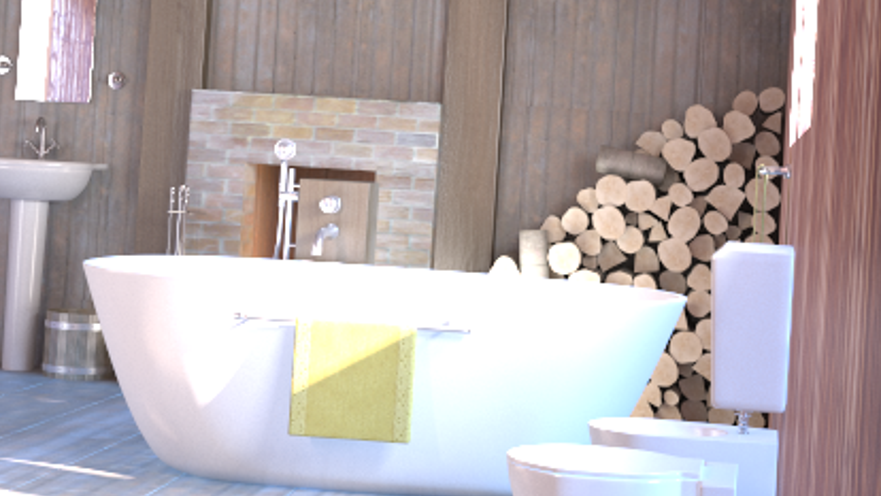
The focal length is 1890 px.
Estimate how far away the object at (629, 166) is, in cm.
799.5
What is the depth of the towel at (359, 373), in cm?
570.3
